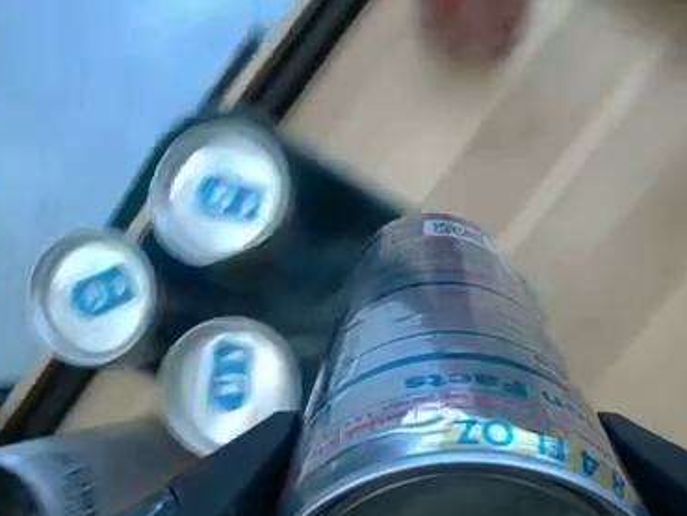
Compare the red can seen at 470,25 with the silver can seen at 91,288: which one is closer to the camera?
Looks like the silver can.

